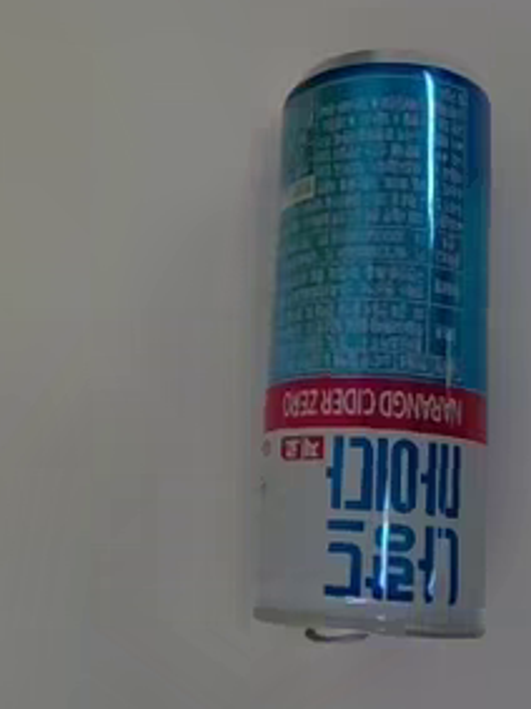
distance from camera to the can at pixel (374, 372) = 21.5 centimeters
farther one between point (123, 264) and point (341, 103) = point (123, 264)
depth to point (93, 600) = 26.1 centimeters
point (497, 652) distance to camera = 24.1 centimeters
point (88, 98) z-depth = 29.6 centimeters
point (166, 301) depth from viewpoint = 27.7 centimeters
distance from camera to point (356, 266) = 22.1 centimeters
real distance point (166, 301) to point (123, 264) = 1.8 centimeters
